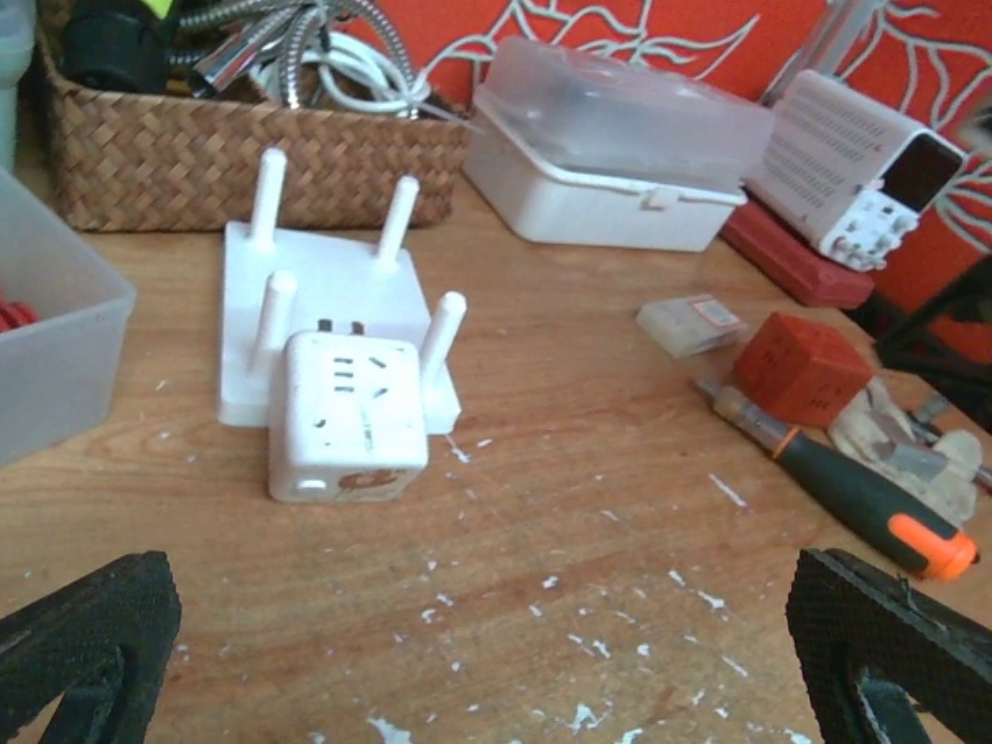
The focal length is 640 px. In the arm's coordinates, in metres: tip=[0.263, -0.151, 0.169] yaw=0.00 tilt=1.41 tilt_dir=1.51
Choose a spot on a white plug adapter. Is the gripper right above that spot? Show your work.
White plug adapter: at (346, 435)
Where the gripper would land: below the image
Gap right in the image: about -0.022 m
Gap up in the image: about 0.124 m
Image right, in the arm's axes = (cos(yaw), sin(yaw)) = (cos(0.00), sin(0.00)) = (1.000, 0.000)
Image up, in the arm's axes = (-sin(yaw), cos(yaw)) = (0.000, 1.000)
Move = gap right * image right + gap up * image up = -0.022 * (1.000, 0.000) + 0.124 * (0.000, 1.000) = (-0.022, 0.124) m
Target = tip + move = (0.263, -0.151) + (-0.022, 0.124) = (0.241, -0.027) m
Length of the move = sqrt((-0.022)^2 + 0.124^2) = 0.126 m
Lined up (within 0.02 m)? 0.126 >= 0.02, so no
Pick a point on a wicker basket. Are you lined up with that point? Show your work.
Wicker basket: at (142, 163)
Where the gripper would land: below the image
Gap right in the image: about -0.168 m
Gap up in the image: about 0.289 m
Image right, in the arm's axes = (cos(yaw), sin(yaw)) = (cos(0.00), sin(0.00)) = (1.000, 0.000)
Image up, in the arm's axes = (-sin(yaw), cos(yaw)) = (0.000, 1.000)
Move = gap right * image right + gap up * image up = -0.168 * (1.000, 0.000) + 0.289 * (0.000, 1.000) = (-0.168, 0.289) m
Target = tip + move = (0.263, -0.151) + (-0.168, 0.289) = (0.095, 0.138) m
Length of the move = sqrt((-0.168)^2 + 0.289^2) = 0.334 m
Lined up (within 0.02 m)? 0.334 >= 0.02, so no
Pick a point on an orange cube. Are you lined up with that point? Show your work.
Orange cube: at (797, 369)
Where the gripper would land: below the image
Gap right in the image: about 0.269 m
Gap up in the image: about 0.305 m
Image right, in the arm's axes = (cos(yaw), sin(yaw)) = (cos(0.00), sin(0.00)) = (1.000, 0.000)
Image up, in the arm's axes = (-sin(yaw), cos(yaw)) = (0.000, 1.000)
Move = gap right * image right + gap up * image up = 0.269 * (1.000, 0.000) + 0.305 * (0.000, 1.000) = (0.269, 0.305) m
Target = tip + move = (0.263, -0.151) + (0.269, 0.305) = (0.532, 0.154) m
Length of the move = sqrt(0.269^2 + 0.305^2) = 0.407 m
Lined up (within 0.02 m)? 0.407 >= 0.02, so no
